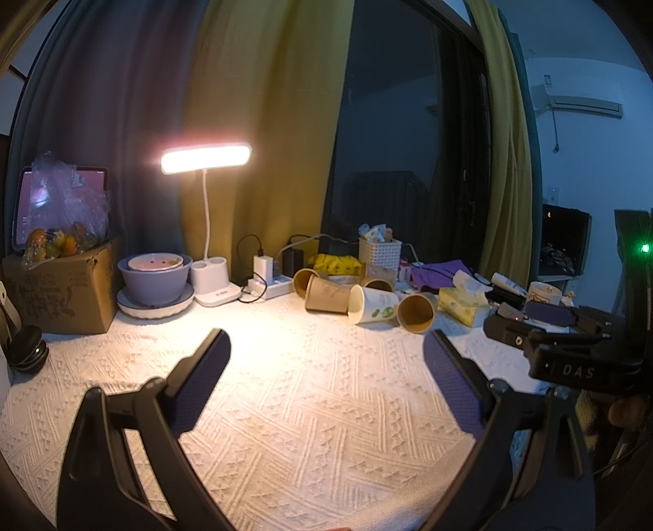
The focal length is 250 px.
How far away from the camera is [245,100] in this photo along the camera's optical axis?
1.441ft

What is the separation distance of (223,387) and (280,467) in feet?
0.424

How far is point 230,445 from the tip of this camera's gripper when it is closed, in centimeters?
17.4

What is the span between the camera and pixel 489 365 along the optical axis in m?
0.318

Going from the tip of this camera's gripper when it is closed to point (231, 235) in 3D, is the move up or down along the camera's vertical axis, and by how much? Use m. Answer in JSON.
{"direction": "up", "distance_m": 0.104}

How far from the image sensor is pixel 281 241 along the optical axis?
612 mm

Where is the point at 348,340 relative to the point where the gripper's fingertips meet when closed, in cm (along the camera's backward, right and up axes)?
(-27.3, 4.0, -9.1)

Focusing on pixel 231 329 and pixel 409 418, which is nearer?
pixel 409 418

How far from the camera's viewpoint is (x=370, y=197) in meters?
1.070

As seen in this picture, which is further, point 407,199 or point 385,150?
point 407,199

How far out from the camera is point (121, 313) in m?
0.362

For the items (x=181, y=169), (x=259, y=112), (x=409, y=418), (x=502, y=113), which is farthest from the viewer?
(x=502, y=113)

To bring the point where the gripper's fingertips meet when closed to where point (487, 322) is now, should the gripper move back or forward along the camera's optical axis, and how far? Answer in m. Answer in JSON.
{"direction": "forward", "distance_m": 0.028}

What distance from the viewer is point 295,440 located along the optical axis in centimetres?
20.4

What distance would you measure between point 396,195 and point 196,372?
117.5 centimetres

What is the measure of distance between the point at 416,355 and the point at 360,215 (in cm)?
78.3

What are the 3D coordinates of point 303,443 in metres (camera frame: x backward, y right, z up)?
(-0.201, -0.021, -0.175)

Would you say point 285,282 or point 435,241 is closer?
point 285,282

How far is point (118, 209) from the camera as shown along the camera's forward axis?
409 mm

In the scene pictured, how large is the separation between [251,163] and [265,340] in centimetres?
39.2

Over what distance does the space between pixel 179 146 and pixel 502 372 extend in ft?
2.363

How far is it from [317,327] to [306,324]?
2.2 cm

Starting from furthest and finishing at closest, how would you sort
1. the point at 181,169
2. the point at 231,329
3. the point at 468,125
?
the point at 468,125 > the point at 231,329 > the point at 181,169

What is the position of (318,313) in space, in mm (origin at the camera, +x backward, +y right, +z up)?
(-496, -13, -97)

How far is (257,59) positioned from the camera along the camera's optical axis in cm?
42.1

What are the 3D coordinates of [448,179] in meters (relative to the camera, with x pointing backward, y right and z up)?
(-1.161, 0.657, 0.454)

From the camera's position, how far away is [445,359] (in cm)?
8.8
